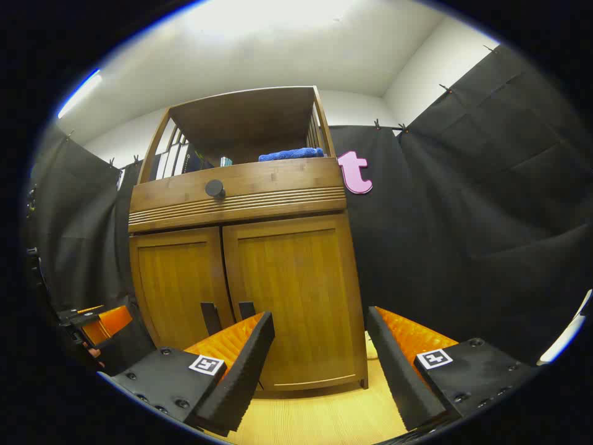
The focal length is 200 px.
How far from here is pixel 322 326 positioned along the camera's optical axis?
38.1 cm

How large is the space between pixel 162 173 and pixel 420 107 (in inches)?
82.46

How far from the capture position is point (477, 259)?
0.626 m

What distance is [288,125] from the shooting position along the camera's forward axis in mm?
799

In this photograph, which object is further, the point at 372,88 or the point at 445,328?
the point at 372,88

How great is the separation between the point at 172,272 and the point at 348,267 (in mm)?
418

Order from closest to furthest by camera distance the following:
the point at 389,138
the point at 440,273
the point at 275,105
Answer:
the point at 275,105 → the point at 440,273 → the point at 389,138

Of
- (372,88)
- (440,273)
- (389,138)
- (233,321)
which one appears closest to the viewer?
(233,321)

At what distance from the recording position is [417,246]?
3.484ft

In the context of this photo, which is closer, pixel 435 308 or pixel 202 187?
pixel 202 187

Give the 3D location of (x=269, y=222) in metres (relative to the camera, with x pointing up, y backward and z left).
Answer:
(-0.001, -0.426, 0.060)

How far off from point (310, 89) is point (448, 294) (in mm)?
1311

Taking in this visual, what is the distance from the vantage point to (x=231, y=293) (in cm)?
38.8

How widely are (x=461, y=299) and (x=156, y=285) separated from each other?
1267 mm

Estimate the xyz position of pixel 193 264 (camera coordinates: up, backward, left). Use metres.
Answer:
(-0.106, -0.399, 0.240)

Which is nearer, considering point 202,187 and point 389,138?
point 202,187

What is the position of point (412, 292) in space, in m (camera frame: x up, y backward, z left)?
(-0.487, -0.987, -0.706)

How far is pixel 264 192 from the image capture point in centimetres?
44.2

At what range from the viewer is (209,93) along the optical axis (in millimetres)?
1612

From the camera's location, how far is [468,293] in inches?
25.16

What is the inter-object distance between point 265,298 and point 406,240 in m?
1.015

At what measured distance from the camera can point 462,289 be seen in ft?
2.232

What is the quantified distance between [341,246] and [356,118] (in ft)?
5.862
